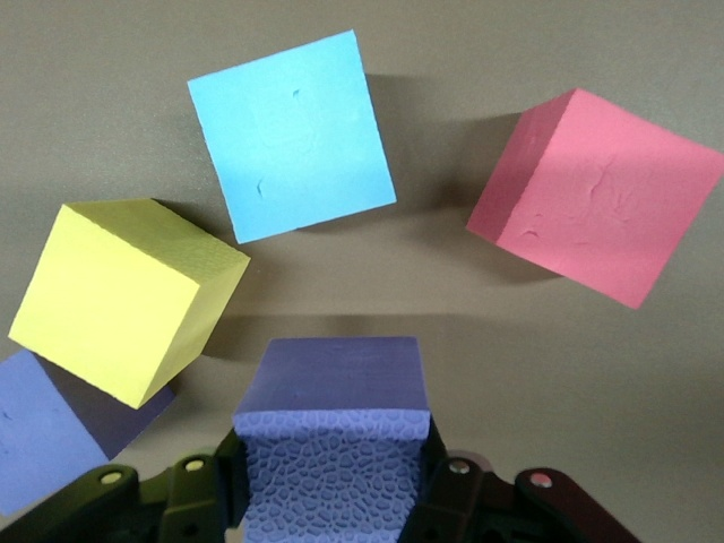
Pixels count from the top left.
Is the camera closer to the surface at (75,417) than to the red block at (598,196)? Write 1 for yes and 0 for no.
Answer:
0
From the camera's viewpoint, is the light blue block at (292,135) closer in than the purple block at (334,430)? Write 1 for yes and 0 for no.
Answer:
0
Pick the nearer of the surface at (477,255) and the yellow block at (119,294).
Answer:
the yellow block at (119,294)
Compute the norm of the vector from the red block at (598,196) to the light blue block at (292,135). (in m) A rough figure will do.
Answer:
0.11 meters
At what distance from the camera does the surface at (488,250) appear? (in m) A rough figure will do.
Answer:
0.22 meters
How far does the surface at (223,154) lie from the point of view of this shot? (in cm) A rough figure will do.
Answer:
16 centimeters
